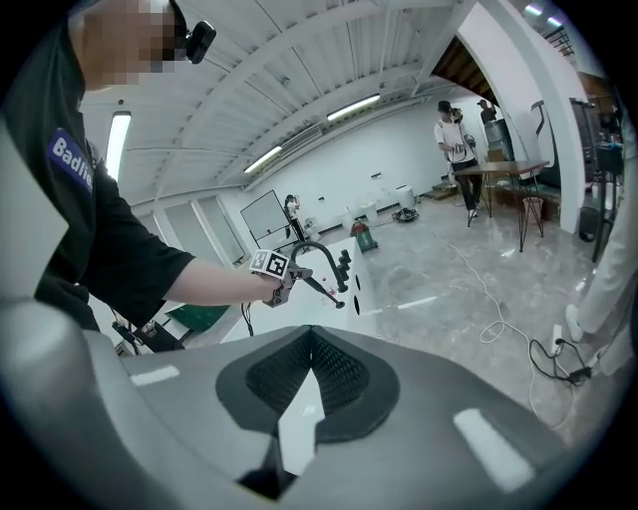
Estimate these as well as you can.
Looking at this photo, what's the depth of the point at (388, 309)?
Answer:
1.18 metres
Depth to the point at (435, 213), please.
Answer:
2.42 metres
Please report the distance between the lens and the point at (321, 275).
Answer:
1.47 metres
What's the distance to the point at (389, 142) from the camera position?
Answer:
3.47 metres
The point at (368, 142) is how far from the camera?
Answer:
3.64 metres
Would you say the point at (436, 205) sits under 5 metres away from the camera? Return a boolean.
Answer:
true
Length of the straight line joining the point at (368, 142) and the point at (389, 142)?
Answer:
0.60 metres
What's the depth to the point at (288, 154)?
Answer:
3.94 metres
